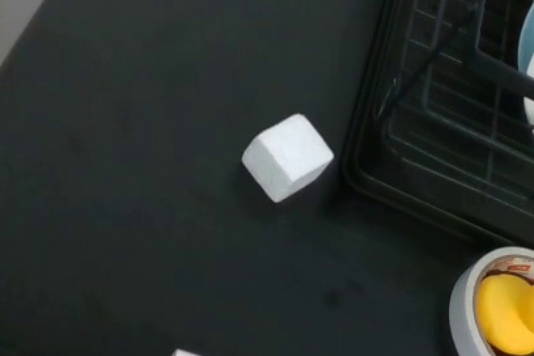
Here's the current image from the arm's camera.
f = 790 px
**Question:** Sweeping upward from the bottom border of the picture, would the yellow rubber duck be reached after the white block at <288, 153>?
**Answer:** no

**Question:** Moving the white block at <288, 153> only sideways to close the gap with the yellow rubber duck, does it go left or right?
**Answer:** right

**Question:** With x increasing rightward in the image, would sorting the list [the yellow rubber duck, the white block at <288, 153>] by descending x leave it unchanged?
**Answer:** yes

